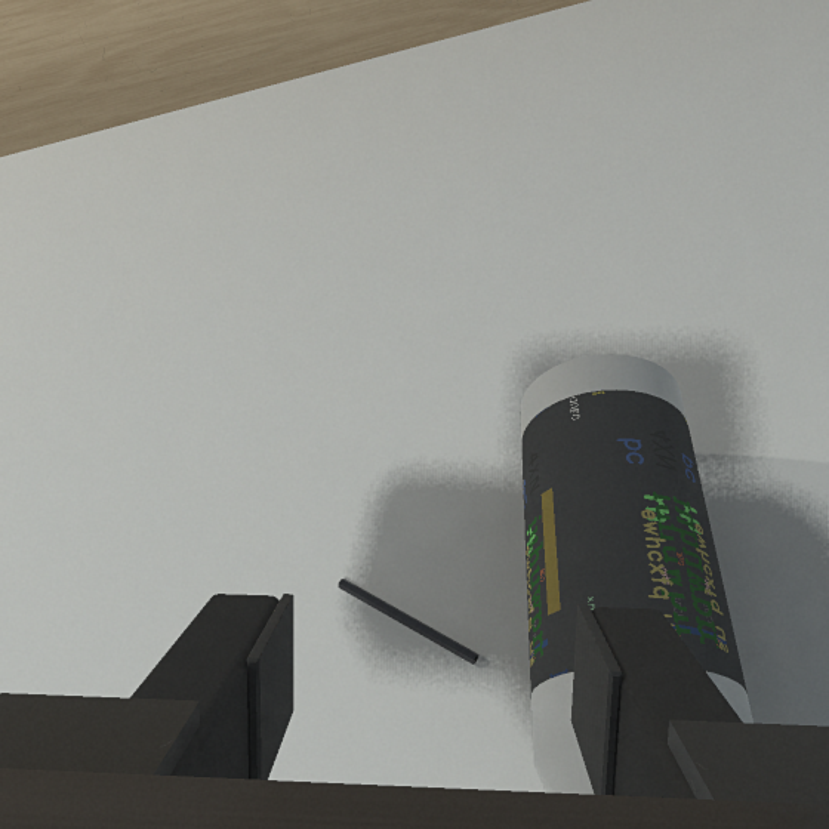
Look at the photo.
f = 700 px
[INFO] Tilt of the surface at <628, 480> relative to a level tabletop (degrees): 3
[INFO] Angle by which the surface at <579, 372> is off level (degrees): 18
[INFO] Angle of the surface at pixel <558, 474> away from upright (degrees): 51
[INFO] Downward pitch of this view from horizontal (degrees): 51
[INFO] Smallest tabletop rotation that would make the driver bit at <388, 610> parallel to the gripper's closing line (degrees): 30
